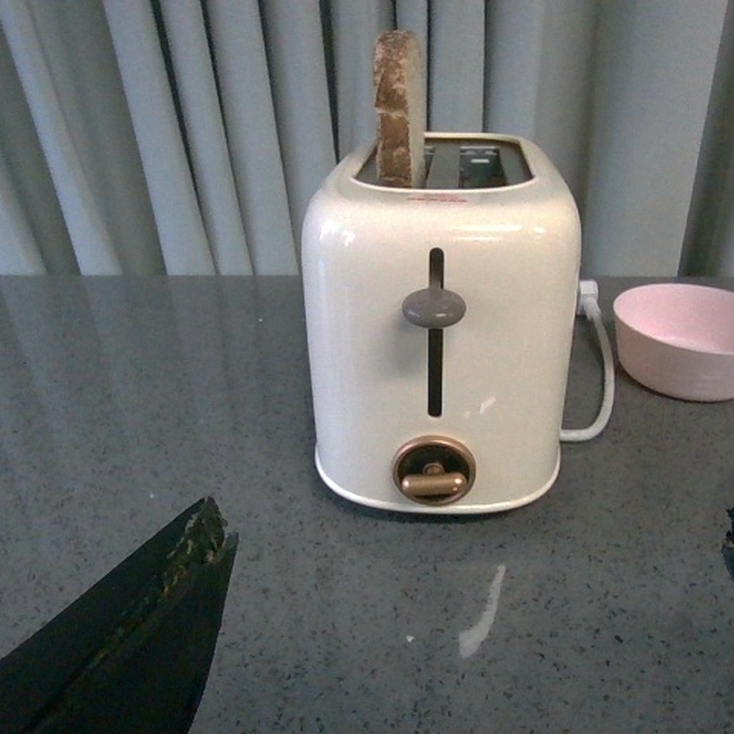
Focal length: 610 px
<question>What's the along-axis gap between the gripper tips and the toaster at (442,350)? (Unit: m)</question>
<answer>0.149 m</answer>
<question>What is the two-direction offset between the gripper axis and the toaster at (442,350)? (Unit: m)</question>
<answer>Right: 0.005 m; down: 0.050 m</answer>
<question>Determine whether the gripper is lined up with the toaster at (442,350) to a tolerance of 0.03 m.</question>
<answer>No</answer>
